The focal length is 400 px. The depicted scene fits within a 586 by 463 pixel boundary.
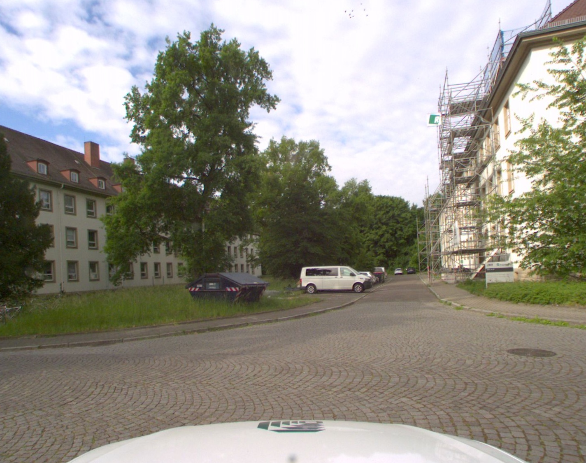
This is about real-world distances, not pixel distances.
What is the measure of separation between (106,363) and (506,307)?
12317 mm

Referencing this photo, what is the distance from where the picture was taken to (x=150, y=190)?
3133cm

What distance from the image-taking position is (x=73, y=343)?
10.9 m

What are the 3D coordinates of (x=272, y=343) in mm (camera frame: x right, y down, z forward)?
(-453, 2419, 8477)

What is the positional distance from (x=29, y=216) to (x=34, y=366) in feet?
70.0

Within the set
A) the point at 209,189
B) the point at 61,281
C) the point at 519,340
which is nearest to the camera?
the point at 519,340

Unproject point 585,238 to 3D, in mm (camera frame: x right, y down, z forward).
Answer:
(9736, 280, 13559)

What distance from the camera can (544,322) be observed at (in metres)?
10.6

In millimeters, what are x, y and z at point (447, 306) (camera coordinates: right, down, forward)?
(6036, 2933, 15538)

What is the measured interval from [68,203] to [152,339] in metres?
38.7

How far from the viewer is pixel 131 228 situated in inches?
1277

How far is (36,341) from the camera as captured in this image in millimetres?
11360

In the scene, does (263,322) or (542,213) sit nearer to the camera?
(263,322)

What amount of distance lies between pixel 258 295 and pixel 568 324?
10822 mm

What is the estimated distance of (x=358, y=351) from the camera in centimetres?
721

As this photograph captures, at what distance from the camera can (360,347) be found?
7.43 meters

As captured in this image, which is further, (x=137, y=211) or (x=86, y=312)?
(x=137, y=211)

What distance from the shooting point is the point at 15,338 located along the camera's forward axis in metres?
12.1

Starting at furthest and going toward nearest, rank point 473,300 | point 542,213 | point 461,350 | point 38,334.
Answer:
point 473,300 > point 542,213 > point 38,334 > point 461,350

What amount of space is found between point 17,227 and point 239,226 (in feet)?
52.2

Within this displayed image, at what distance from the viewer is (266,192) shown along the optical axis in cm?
4795

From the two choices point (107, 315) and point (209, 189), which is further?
point (209, 189)

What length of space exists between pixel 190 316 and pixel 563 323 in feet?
37.4
